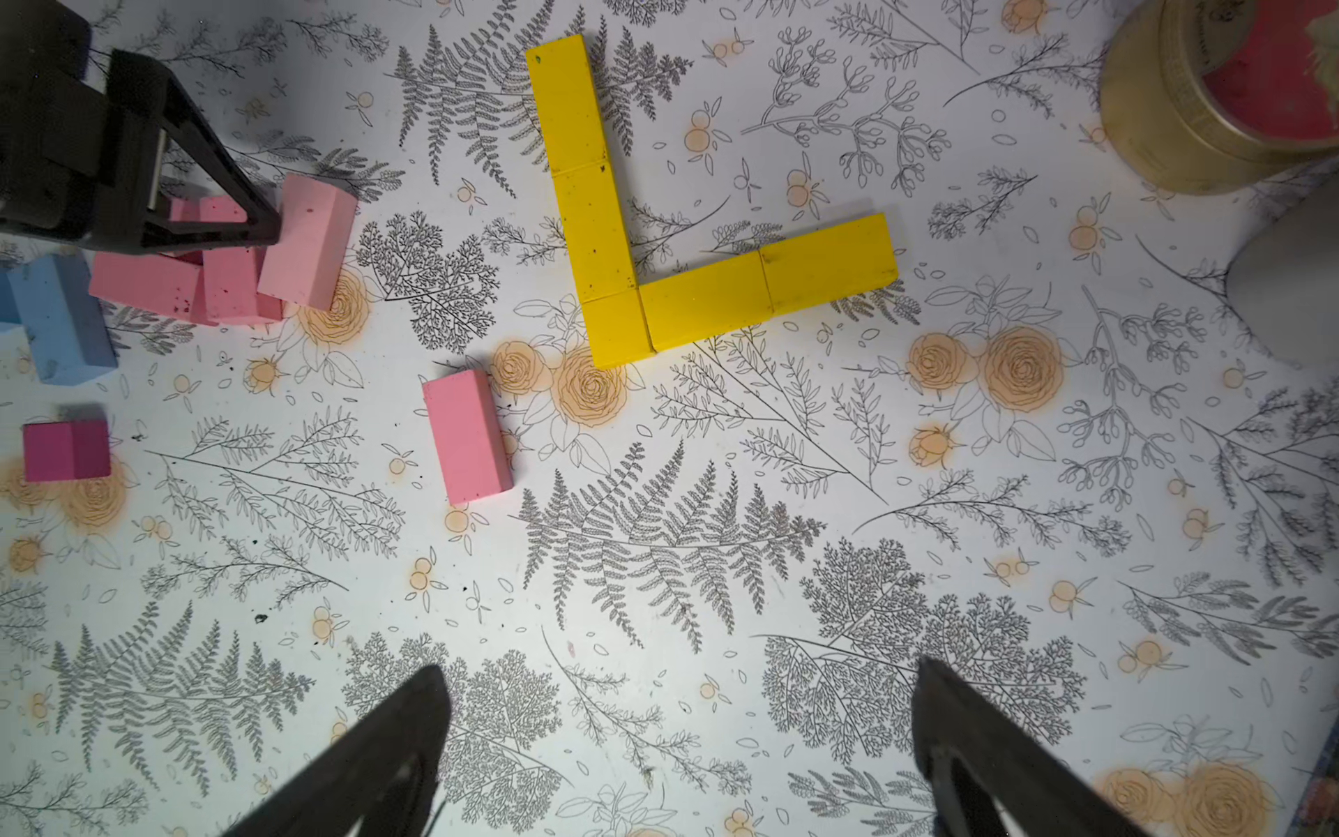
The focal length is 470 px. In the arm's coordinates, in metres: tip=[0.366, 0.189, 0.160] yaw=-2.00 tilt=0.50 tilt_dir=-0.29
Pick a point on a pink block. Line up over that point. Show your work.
Pink block: at (457, 396)
Spot straight below the gripper: (699, 535)
Offset right in the image: about -0.123 m
Offset up in the image: about 0.067 m
Image right, in the arm's axes = (cos(yaw), sin(yaw)) = (cos(-2.00), sin(-2.00)) = (-0.416, -0.909)
Image up, in the arm's axes = (-sin(yaw), cos(yaw)) = (0.909, -0.416)
Move = offset right * image right + offset up * image up = -0.123 * (-0.416, -0.909) + 0.067 * (0.909, -0.416) = (0.112, 0.084) m
Goal = tip + move = (0.366, 0.189) + (0.112, 0.084) = (0.478, 0.273) m
Length of the move = sqrt(0.112^2 + 0.084^2) = 0.140 m
Already lined up (within 0.02 m)? 0.140 >= 0.02, so no
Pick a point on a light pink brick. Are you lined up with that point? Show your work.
Light pink brick: at (155, 283)
Spot straight below the gripper: (699, 535)
Offset right in the image: about -0.289 m
Offset up in the image: about 0.123 m
Image right, in the arm's axes = (cos(yaw), sin(yaw)) = (cos(-2.00), sin(-2.00)) = (-0.416, -0.909)
Image up, in the arm's axes = (-sin(yaw), cos(yaw)) = (0.909, -0.416)
Move = offset right * image right + offset up * image up = -0.289 * (-0.416, -0.909) + 0.123 * (0.909, -0.416) = (0.232, 0.212) m
Goal = tip + move = (0.366, 0.189) + (0.232, 0.212) = (0.598, 0.401) m
Length of the move = sqrt(0.232^2 + 0.212^2) = 0.314 m
Lined up (within 0.02 m)? 0.314 >= 0.02, so no
